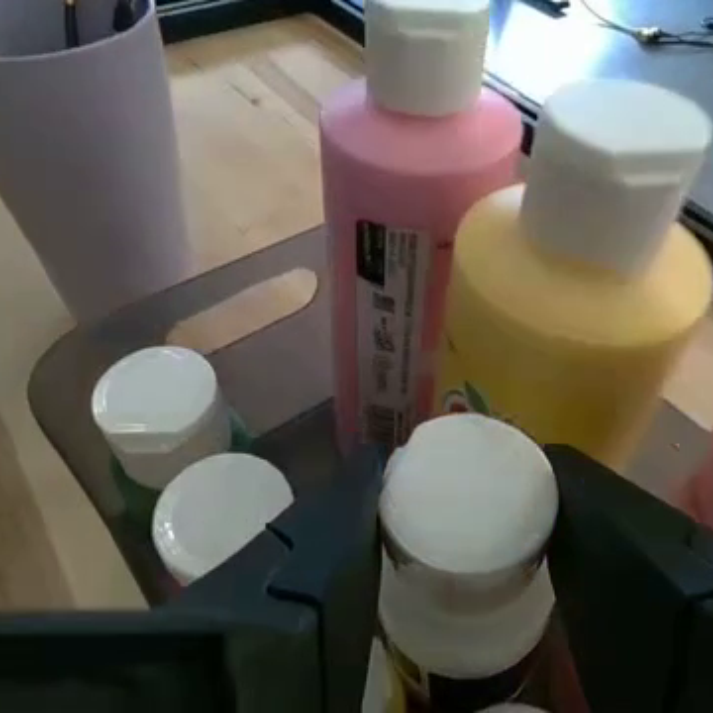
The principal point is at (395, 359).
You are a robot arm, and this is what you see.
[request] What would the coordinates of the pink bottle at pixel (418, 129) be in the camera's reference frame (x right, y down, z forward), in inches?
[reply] [0.1, -1.9, 5.5]
